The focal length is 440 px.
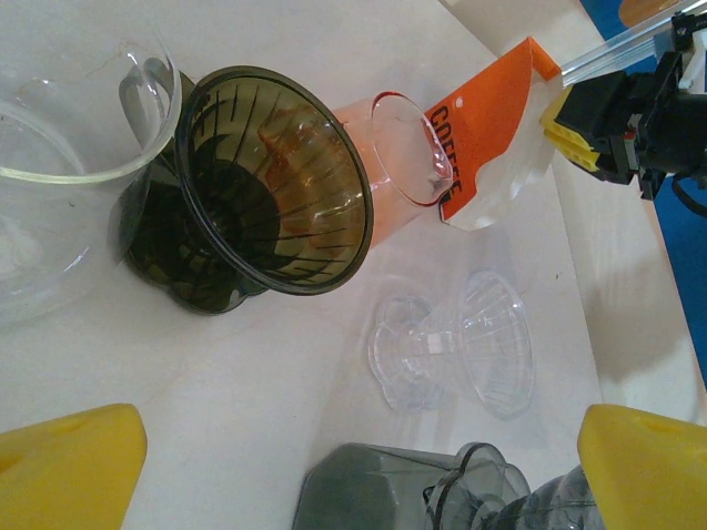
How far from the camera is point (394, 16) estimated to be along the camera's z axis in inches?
18.81

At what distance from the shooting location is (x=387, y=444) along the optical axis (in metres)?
0.313

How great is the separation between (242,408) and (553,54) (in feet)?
2.580

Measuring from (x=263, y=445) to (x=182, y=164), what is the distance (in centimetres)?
16.2

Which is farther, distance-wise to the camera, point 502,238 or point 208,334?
point 502,238

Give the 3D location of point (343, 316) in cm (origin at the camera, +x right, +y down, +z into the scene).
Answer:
(-0.7, 3.7, 31.2)

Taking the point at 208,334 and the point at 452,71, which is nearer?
the point at 208,334

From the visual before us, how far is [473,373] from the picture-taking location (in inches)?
16.33

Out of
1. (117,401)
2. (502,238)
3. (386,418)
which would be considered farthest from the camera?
(502,238)

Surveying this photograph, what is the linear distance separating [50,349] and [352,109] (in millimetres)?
195

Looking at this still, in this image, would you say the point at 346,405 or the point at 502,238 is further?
the point at 502,238

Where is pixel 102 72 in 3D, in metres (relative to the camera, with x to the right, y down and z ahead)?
(-0.132, -0.101, 0.228)

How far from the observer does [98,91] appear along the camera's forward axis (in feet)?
0.733

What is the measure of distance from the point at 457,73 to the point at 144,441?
57.8 cm

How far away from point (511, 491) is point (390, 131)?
0.684ft

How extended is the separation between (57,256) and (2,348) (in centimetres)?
4.3

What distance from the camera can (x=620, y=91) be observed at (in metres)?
0.326

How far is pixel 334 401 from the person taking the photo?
11.31 inches

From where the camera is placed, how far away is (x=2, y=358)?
17.2 centimetres

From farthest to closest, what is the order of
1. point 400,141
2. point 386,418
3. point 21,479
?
point 386,418 > point 400,141 > point 21,479

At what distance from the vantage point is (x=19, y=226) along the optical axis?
18.5 cm

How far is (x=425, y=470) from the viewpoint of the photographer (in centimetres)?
21.7

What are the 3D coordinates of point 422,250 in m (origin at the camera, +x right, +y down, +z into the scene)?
(0.064, -0.014, 0.405)
